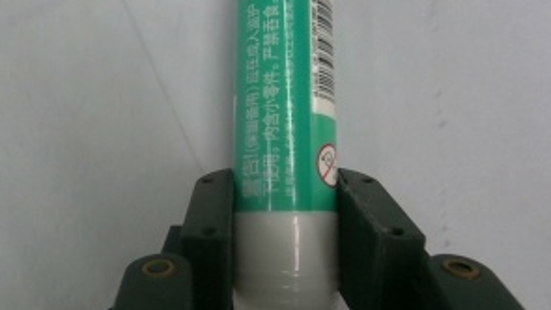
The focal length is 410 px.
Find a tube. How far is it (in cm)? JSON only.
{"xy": [284, 103], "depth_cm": 7.9}
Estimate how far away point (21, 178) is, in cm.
11.7
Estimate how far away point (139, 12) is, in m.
0.121
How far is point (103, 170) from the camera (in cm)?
11.8
